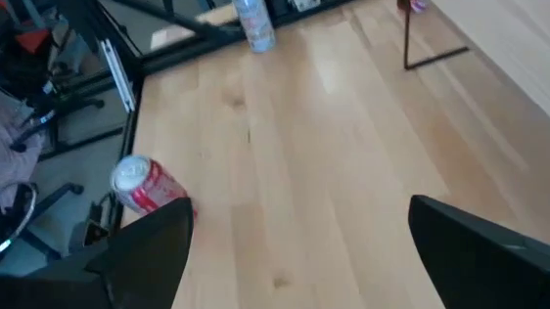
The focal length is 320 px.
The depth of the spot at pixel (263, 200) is 1.5 feet.
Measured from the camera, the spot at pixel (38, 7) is 7.5 feet away.
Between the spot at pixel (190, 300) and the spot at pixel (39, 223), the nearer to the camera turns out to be the spot at pixel (190, 300).
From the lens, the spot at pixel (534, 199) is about 1.2 feet away.
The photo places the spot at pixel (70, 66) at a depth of 8.6 feet.
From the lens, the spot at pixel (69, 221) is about 5.6 feet away.
